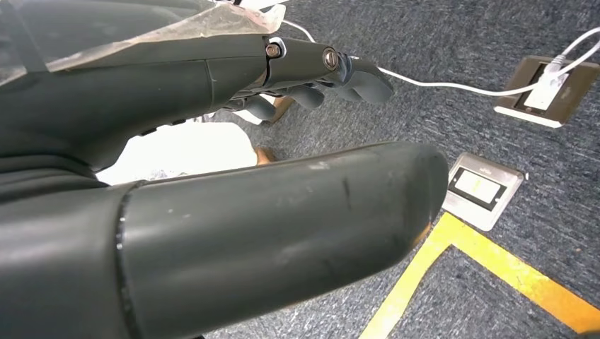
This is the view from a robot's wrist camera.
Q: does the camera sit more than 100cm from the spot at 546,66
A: no
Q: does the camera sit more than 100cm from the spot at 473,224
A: no
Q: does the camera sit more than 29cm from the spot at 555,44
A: yes
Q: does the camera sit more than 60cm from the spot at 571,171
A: no
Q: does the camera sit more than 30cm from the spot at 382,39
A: yes
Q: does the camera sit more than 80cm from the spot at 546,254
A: no
